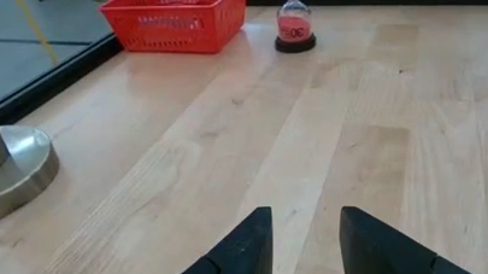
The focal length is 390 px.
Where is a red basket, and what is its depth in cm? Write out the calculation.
Location: (174, 15)
Opposite edges: (104, 15), (244, 15)
Span in the image = 244 - 104 = 140 px
True span ~ 16.2 cm
Distance from the camera = focal length * true span / span in the image = 390 * 16.2 / 140 = 45.1 cm
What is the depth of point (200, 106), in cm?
34.8
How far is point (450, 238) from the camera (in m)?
0.204
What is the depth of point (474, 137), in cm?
27.0
